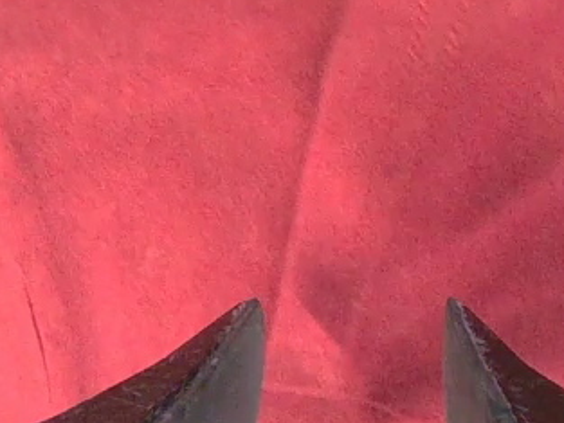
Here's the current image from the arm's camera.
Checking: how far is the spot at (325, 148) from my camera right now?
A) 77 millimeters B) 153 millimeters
B) 153 millimeters
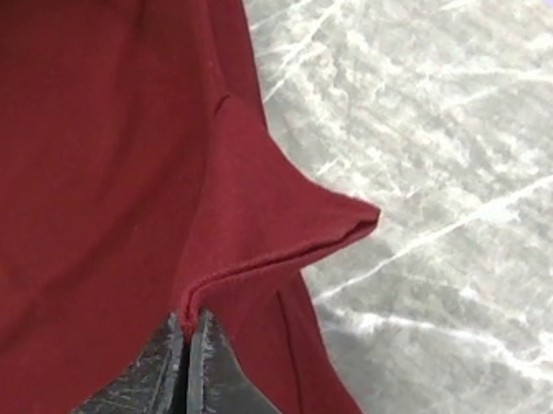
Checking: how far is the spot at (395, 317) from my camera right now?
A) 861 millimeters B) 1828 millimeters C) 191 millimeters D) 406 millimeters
D) 406 millimeters
